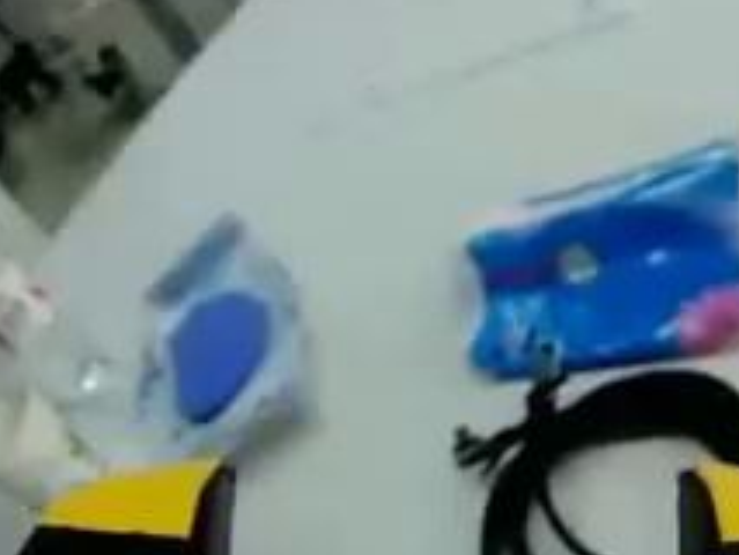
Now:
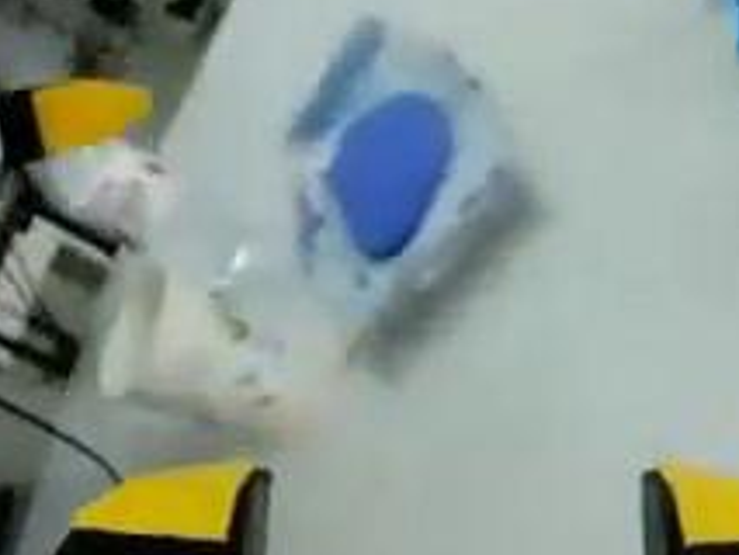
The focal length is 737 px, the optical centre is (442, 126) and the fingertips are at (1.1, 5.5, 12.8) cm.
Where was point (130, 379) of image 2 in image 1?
out of view
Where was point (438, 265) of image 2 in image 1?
[233, 442]
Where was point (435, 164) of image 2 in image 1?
[251, 359]
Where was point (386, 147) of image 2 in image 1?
[220, 332]
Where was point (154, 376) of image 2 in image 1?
[12, 466]
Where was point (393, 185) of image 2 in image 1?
[218, 366]
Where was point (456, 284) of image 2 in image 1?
[242, 461]
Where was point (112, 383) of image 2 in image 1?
out of view
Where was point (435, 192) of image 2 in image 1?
[246, 381]
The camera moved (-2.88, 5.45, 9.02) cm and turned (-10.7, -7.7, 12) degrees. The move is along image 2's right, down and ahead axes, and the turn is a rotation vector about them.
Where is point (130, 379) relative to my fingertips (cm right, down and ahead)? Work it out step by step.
Match in image 1: out of view, so can't triangulate
Estimated depth ≈ 30.5 cm
Right of the camera ≈ -14.5 cm
Down from the camera ≈ 11.8 cm
Offset = (right, down, depth) − fingertips = (-14.5, 11.8, 30.5) − (1.1, 5.5, 12.8) = (-15.6, 6.3, 17.7) cm
Between the fingers? no
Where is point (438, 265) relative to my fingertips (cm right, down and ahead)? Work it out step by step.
Match in image 1: (233, 442)
Lens distortion: too large to triangulate
Estimated depth ≈ 29.6 cm
Right of the camera = (x − centre x) × depth ÷ focal length = (438 − 442) × 29.6 ÷ 737 = -0.2 cm
Down from the camera = (y − centre y) × depth ÷ focal length = (265 − 126) × 29.6 ÷ 737 = 5.6 cm
Offset = (right, down, depth) − fingertips = (-0.2, 5.6, 29.6) − (1.1, 5.5, 12.8) = (-1.3, 0.1, 16.8) cm
Between the fingers? no
